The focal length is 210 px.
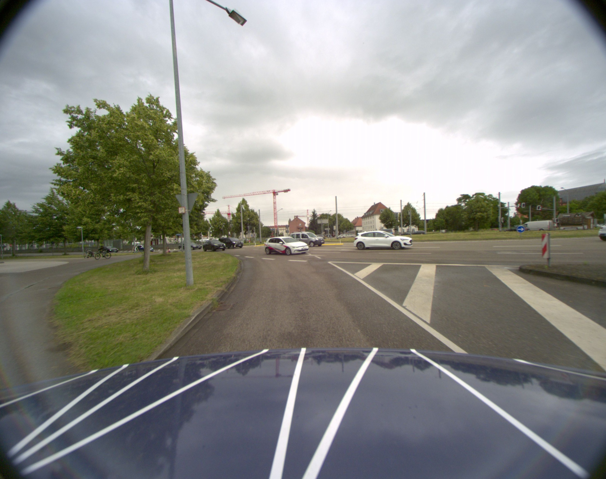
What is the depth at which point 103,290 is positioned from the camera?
7.79 m

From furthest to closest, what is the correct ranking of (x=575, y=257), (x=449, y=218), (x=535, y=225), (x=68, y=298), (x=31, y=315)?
(x=449, y=218), (x=535, y=225), (x=575, y=257), (x=68, y=298), (x=31, y=315)

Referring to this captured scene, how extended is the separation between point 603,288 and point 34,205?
66.6 meters

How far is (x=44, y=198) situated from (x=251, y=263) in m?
56.7

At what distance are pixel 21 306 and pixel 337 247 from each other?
19.7m

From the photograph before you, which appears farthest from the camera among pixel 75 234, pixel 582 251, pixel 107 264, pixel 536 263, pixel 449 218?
pixel 449 218

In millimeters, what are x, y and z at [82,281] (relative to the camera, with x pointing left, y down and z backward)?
(10312, 1829, -9891)

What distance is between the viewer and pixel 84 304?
6181mm

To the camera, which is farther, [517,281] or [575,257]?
[575,257]

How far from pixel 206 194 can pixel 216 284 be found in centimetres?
1547

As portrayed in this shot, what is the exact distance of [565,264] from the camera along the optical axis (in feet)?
25.9

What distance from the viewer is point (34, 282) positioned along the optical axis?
10.5 m

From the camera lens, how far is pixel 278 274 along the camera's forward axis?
9436 millimetres

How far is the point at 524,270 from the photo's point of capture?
6677 mm

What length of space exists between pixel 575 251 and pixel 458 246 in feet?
19.1

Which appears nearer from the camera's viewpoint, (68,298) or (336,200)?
(68,298)

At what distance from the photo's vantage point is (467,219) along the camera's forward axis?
68.9 metres

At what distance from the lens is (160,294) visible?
22.0ft

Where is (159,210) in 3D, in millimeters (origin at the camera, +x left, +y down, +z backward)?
(7584, -1658, -11135)

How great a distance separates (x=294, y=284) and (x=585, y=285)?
715cm

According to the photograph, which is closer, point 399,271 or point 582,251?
point 399,271

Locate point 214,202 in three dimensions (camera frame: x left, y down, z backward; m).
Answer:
(8.99, -3.89, -21.27)

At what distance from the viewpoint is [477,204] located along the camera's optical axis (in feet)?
215
